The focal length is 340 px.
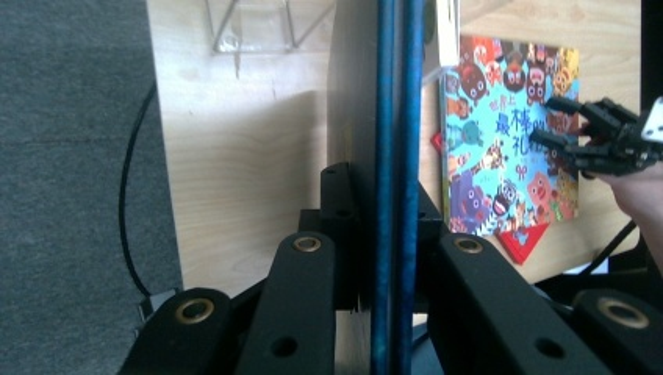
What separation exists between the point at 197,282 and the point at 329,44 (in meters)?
0.278

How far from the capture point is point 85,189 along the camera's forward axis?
82.9cm

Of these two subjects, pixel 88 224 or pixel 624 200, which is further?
pixel 88 224

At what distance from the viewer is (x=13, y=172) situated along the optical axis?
2.533 feet

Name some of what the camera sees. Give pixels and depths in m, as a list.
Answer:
- blue book (394, 117): 0.071 m

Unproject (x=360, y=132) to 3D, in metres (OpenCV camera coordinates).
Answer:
(0.008, -0.015, 0.090)

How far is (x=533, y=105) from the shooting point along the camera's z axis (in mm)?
476

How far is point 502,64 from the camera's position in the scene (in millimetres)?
445

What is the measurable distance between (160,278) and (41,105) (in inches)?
19.84

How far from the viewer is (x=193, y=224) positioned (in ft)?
1.048

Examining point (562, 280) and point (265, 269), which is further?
point (562, 280)

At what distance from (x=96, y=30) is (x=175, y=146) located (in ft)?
2.488

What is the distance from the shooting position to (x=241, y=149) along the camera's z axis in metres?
0.334

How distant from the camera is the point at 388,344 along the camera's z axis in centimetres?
7.6

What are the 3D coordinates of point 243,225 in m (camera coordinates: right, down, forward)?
(-0.088, 0.038, 0.339)

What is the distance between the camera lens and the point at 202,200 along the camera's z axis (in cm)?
32.2

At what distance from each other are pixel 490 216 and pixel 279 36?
1.128 feet

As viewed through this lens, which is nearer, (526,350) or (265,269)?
(526,350)
